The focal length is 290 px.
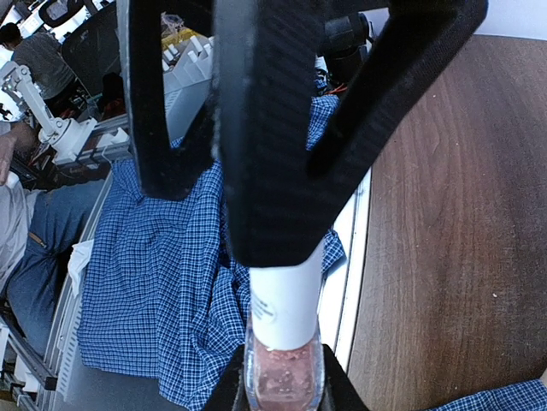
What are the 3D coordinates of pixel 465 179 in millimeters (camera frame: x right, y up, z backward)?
(240, 31, -318)

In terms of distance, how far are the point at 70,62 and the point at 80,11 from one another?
31.0 cm

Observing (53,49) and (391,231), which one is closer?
(391,231)

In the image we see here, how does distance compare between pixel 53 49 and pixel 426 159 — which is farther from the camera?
pixel 53 49

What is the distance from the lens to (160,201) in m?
0.472

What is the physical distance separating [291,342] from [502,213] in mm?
347

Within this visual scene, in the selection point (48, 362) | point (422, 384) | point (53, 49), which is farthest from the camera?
point (53, 49)

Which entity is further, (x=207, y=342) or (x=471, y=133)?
(x=471, y=133)

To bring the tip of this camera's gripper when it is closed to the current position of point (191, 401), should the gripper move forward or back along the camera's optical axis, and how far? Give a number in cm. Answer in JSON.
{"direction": "forward", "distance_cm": 14.4}

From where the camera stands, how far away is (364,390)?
25.0 centimetres

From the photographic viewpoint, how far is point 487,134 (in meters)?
0.333

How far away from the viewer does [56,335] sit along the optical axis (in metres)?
0.435

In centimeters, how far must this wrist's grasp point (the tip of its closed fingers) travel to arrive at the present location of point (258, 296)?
5.0

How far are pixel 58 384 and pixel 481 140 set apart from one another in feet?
2.758

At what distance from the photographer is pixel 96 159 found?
66.4cm

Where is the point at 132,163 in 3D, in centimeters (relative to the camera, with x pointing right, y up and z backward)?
(-29.3, 8.1, -53.2)

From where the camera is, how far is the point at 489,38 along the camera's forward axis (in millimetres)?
416

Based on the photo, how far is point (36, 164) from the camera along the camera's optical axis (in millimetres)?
2143

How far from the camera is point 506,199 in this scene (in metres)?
0.284

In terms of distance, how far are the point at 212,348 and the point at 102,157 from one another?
0.593 m

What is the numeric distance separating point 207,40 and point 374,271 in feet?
2.113

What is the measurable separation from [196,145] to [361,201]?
1.008 feet

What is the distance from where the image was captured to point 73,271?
462mm

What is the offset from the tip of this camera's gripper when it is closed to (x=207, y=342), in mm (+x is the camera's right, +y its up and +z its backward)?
(-79, -98, -198)

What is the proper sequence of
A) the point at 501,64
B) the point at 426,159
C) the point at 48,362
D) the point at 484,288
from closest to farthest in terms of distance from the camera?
1. the point at 484,288
2. the point at 426,159
3. the point at 501,64
4. the point at 48,362

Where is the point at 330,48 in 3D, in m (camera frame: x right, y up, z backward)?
(0.081, 0.237, -0.396)

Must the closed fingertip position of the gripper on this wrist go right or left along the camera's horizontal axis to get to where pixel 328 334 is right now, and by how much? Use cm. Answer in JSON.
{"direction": "right", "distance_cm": 5.4}
